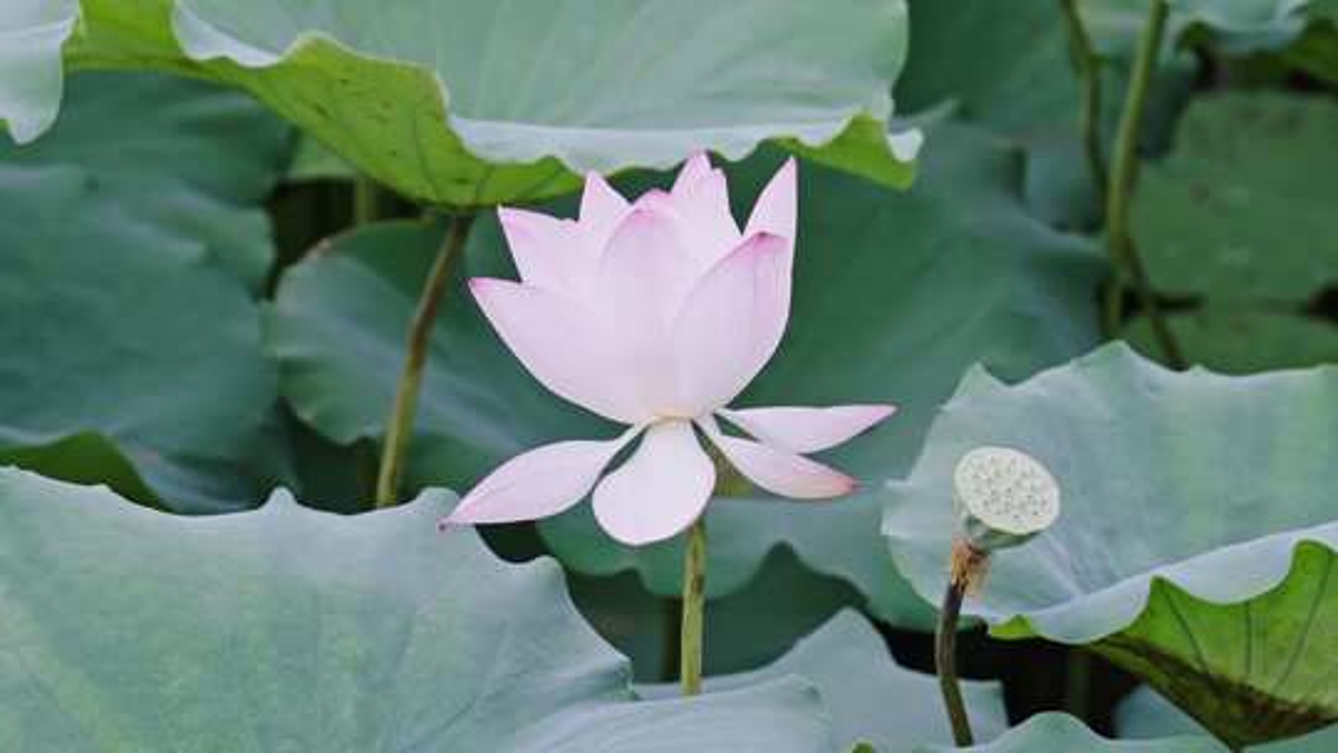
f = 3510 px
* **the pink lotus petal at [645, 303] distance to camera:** 160 centimetres
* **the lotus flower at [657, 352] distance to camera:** 160 centimetres
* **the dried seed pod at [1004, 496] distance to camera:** 159 centimetres
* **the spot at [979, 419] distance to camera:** 194 centimetres
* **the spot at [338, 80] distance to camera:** 204 centimetres
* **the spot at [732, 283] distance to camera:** 159 centimetres
